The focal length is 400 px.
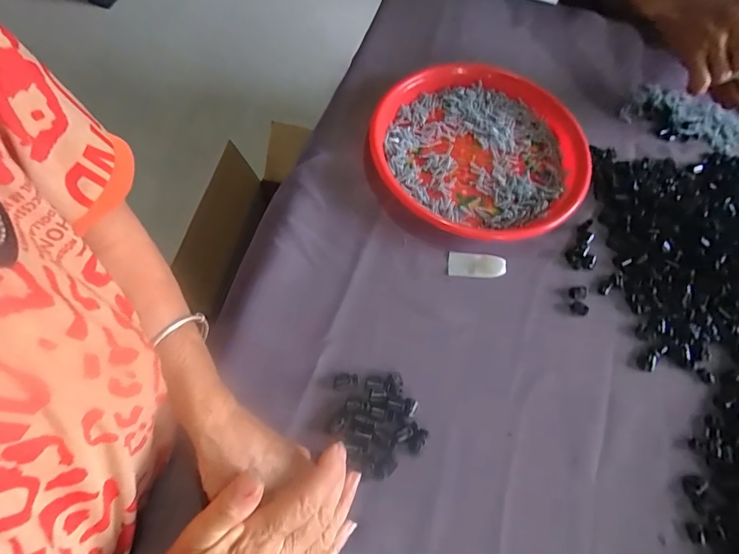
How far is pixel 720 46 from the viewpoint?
1.283 ft

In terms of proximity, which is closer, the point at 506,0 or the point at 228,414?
the point at 228,414

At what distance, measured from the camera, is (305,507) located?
255 mm

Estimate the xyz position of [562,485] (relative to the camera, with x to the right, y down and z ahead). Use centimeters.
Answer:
(16.0, 17.2, 33.1)

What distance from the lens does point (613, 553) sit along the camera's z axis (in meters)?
0.311

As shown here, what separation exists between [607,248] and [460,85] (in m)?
0.257

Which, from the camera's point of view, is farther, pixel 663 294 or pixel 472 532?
pixel 663 294

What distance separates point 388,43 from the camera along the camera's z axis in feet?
2.169

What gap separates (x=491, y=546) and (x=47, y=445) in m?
0.304

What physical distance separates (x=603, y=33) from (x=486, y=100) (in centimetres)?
19.8

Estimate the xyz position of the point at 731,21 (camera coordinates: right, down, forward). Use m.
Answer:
(0.340, -0.240, 0.376)

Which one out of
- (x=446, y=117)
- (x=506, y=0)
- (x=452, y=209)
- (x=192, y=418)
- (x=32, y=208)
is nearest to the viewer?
(x=32, y=208)

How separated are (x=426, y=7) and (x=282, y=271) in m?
0.492

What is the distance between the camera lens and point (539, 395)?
35.9 cm

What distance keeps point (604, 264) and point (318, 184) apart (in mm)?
312

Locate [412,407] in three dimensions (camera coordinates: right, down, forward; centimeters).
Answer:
(3.7, 11.1, 34.2)

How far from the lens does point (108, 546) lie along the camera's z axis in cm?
26.0

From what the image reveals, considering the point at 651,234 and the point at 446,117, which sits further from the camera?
the point at 446,117

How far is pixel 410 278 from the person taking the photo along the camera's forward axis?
0.397 meters

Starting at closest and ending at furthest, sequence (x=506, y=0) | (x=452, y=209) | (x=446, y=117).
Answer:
1. (x=452, y=209)
2. (x=446, y=117)
3. (x=506, y=0)

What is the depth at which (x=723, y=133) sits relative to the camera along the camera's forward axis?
0.485 m

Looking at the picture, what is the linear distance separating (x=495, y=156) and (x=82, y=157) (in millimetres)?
389

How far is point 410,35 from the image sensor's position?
2.101ft
